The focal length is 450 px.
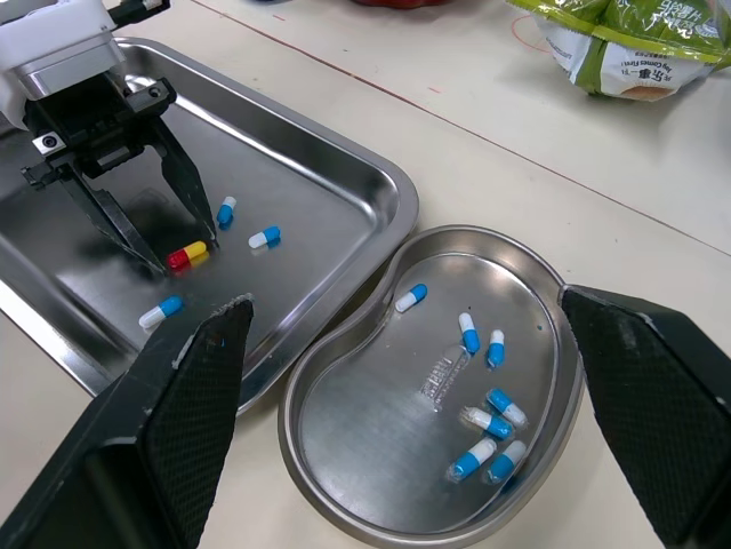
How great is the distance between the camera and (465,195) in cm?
30.7

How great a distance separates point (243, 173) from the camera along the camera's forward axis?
0.31 m

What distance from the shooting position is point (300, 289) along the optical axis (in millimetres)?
254

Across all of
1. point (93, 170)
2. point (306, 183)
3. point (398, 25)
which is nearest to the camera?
point (93, 170)

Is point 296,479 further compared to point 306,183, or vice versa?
point 306,183

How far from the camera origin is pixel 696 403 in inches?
2.45

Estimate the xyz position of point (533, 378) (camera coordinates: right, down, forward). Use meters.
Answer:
(0.086, 0.053, 0.227)

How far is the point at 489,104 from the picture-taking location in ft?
1.23

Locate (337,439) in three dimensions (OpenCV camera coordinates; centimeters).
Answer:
(-1.4, 7.5, 20.3)

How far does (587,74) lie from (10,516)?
41.4cm

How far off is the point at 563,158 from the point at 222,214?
0.840ft

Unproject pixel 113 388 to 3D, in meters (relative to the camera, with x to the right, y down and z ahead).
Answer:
(-0.036, 0.016, 0.063)

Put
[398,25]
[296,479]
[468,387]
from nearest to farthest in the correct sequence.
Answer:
[296,479] → [468,387] → [398,25]

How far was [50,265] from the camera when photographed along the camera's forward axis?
250mm

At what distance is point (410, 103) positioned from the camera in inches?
14.57

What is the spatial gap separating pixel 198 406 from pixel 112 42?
0.18 metres

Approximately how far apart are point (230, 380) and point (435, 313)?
177mm

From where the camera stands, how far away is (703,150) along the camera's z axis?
359 mm

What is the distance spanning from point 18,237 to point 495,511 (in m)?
0.30

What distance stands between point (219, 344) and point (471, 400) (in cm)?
17.0

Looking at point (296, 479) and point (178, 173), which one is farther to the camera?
point (178, 173)

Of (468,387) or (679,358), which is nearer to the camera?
(679,358)

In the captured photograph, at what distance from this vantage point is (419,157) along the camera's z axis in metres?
0.33
